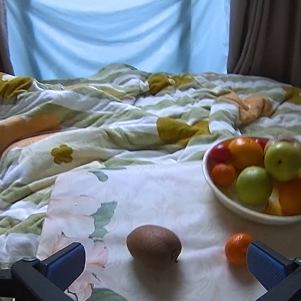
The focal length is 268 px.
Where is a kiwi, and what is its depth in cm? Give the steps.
Location: (153, 242)
Edges: (126, 243), (181, 244)
Span in pixels = √((181 − 126)² + (244 − 243)²) = 55 px
Physical span ≈ 6.1 cm
Depth = focal length × physical span ÷ span in pixels = 268 × 6.1 ÷ 55 = 29.7 cm
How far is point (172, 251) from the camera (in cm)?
28.0
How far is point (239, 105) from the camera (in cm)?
95.4
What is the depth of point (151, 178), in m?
0.417
